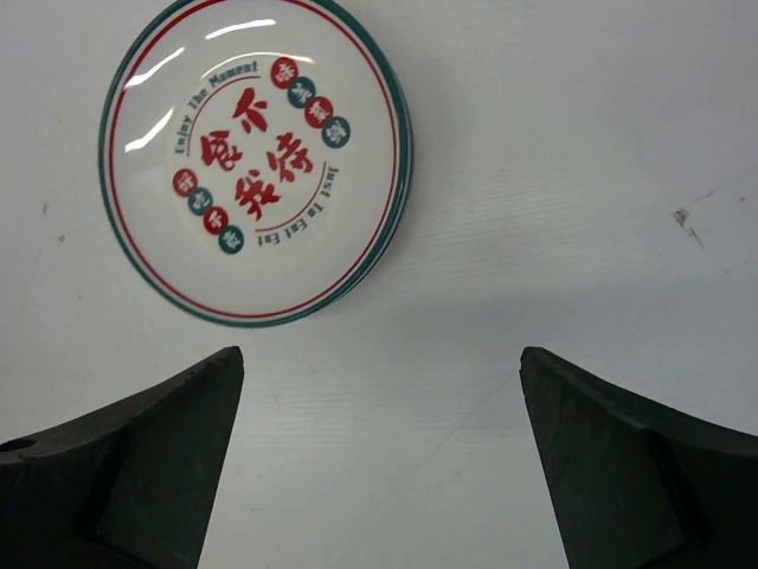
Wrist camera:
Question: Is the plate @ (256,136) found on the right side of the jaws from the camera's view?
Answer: no

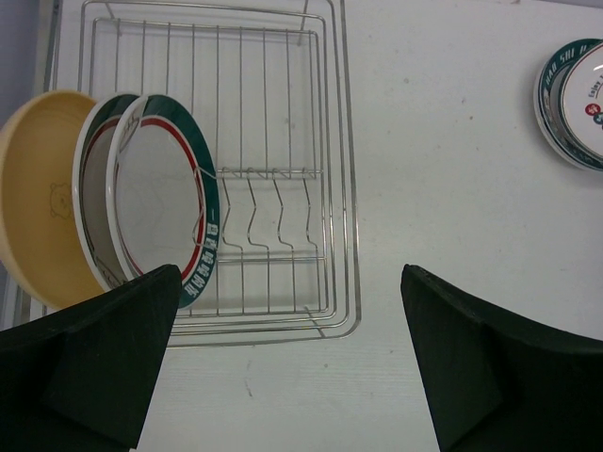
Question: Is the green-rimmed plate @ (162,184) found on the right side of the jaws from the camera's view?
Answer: no

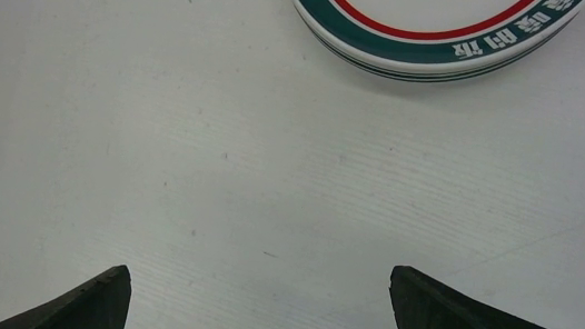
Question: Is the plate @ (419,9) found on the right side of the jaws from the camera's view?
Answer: yes

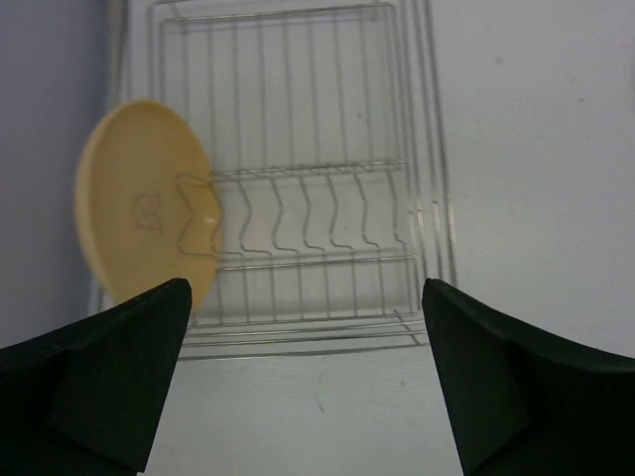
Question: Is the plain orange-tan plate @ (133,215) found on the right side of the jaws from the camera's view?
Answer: no

